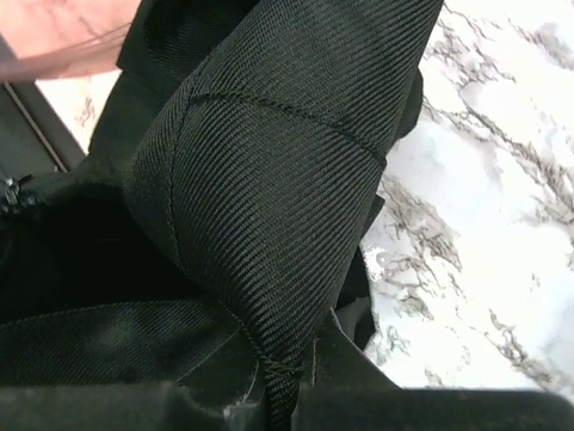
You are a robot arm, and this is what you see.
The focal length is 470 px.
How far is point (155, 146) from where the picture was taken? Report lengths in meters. 0.109 meters
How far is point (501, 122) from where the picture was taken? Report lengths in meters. 0.419 meters
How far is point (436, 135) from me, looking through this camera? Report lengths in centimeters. 42.0 centimeters
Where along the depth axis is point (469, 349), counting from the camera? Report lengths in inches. 15.6 inches
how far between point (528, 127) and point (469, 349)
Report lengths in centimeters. 20.8 centimeters
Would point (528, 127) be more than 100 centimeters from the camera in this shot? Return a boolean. false
